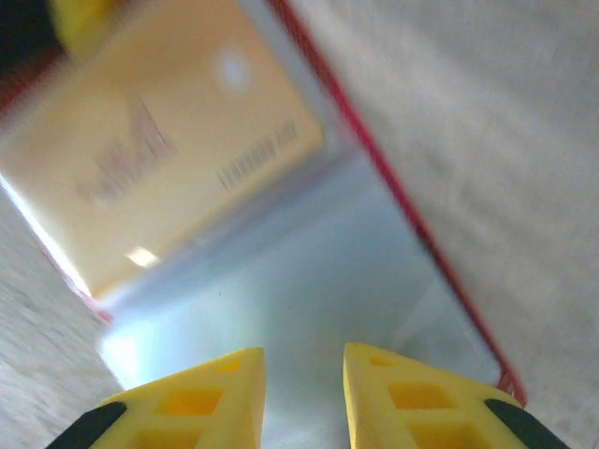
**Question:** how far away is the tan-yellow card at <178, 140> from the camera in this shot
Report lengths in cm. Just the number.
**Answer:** 10.4

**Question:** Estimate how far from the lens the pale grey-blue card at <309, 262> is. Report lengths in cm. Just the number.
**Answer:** 10.5

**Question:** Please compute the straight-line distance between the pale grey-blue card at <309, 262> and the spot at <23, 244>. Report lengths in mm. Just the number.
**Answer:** 103

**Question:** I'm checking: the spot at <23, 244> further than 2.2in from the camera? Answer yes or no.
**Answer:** yes

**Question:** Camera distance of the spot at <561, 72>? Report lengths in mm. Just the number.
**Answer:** 86

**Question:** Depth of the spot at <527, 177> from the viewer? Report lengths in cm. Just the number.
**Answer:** 9.2

